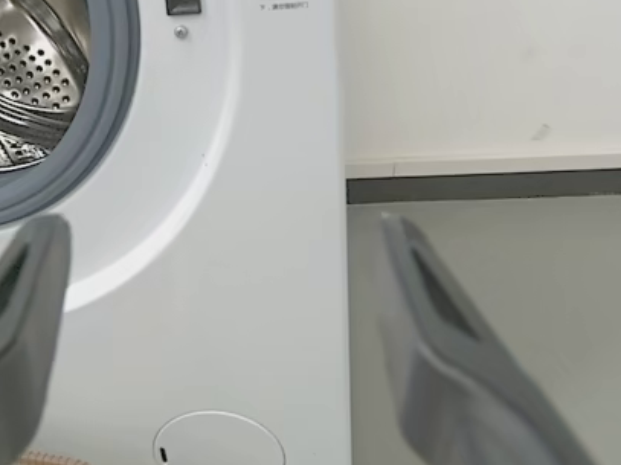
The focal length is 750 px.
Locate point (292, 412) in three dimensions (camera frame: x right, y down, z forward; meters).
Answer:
(-0.017, 0.145, 0.622)

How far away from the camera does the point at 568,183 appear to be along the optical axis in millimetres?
1171

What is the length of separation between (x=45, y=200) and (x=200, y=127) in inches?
5.27

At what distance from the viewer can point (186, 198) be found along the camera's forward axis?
1.735 ft

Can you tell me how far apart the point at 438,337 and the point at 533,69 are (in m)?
1.067

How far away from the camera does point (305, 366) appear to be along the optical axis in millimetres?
594

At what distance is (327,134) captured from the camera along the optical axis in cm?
49.0

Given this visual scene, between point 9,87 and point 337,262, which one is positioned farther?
point 9,87

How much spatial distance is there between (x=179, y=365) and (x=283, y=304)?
10.5cm

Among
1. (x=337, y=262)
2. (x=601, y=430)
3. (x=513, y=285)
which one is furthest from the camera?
(x=513, y=285)

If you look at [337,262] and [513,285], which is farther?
[513,285]

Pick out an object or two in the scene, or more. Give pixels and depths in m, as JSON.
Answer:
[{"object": "dark skirting", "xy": [577, 182], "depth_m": 1.170}]

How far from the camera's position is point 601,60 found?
1.079 meters

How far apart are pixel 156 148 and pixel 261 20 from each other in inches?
4.87

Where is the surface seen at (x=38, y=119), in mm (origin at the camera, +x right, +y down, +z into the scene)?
(-334, -139, 887)

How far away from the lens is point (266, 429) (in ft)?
2.077

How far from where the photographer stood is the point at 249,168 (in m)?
0.502

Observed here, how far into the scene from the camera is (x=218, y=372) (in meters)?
0.600
